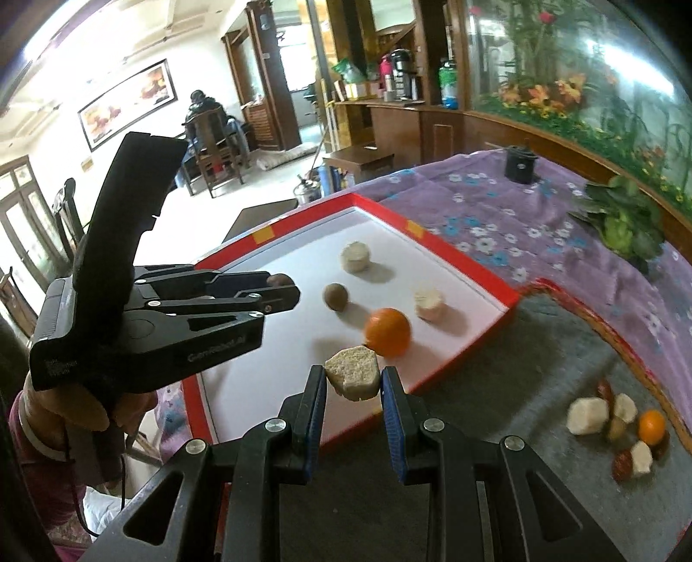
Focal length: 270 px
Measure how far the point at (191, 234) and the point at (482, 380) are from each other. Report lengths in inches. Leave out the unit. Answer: 98.7
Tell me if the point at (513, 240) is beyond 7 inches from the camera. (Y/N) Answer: Y
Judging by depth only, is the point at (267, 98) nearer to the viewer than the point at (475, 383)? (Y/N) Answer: N
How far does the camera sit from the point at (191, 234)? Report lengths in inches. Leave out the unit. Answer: 80.2
